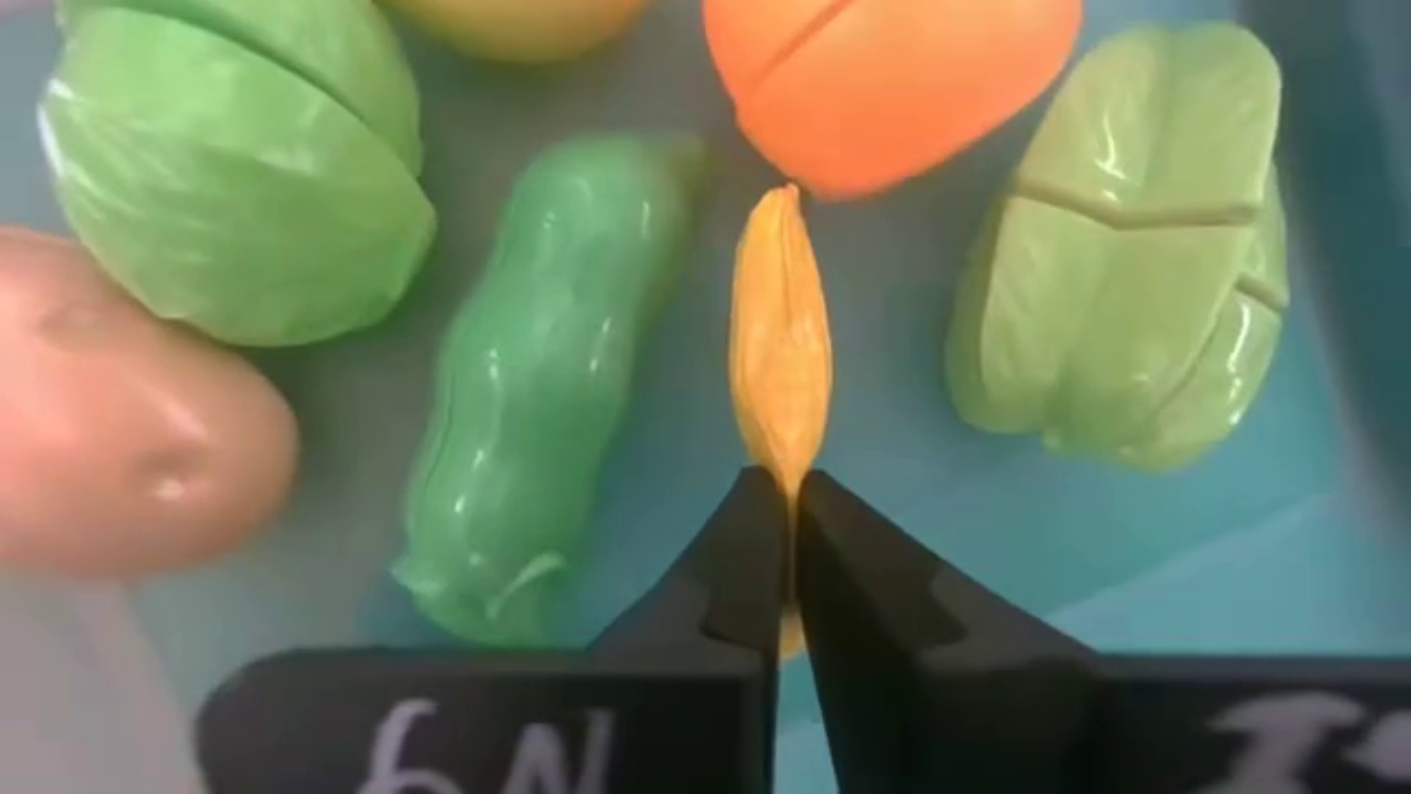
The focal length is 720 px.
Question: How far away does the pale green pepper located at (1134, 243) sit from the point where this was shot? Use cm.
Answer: 10.5

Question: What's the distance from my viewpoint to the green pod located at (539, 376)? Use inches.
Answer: 4.0

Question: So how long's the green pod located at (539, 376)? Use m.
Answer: 0.078

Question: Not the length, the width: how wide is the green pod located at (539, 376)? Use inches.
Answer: 1.1

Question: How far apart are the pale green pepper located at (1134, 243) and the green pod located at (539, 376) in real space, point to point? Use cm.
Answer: 9.0

